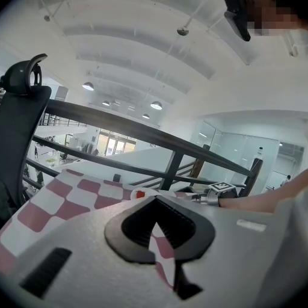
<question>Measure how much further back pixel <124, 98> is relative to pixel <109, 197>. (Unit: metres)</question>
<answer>around 4.91 meters</answer>
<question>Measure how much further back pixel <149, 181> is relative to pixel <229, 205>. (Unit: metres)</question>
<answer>around 2.04 meters</answer>
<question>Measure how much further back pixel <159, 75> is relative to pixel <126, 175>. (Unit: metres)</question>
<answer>around 1.18 meters</answer>
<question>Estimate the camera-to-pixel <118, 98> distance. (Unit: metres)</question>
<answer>around 5.17 meters</answer>
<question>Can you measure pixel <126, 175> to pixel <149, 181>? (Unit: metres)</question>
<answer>around 0.60 meters</answer>
